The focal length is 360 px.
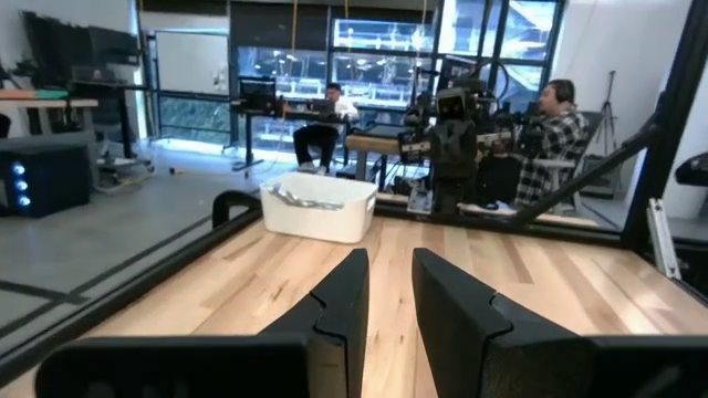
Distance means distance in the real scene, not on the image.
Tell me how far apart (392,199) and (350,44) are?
4.219 meters

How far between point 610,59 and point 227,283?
5196 mm

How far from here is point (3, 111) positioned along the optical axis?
2767mm

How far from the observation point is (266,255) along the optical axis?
0.557 metres

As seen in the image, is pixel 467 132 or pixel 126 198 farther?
pixel 126 198

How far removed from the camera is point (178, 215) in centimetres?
297.4

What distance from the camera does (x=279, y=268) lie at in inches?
20.67

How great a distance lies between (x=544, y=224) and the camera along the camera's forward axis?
75.7 centimetres

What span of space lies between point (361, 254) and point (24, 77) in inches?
168.07

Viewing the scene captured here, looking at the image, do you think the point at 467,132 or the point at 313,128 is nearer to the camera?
the point at 467,132

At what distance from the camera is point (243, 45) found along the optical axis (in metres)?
4.762

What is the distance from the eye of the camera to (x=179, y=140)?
505.6 centimetres

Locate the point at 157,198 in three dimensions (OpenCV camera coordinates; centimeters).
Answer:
(-186.8, -3.8, 332.8)

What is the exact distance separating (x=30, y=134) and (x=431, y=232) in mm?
3966

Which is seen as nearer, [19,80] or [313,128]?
[19,80]

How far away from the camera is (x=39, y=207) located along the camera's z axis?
2.687m

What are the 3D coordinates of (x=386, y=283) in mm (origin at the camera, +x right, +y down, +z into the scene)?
(41, 114, 506)
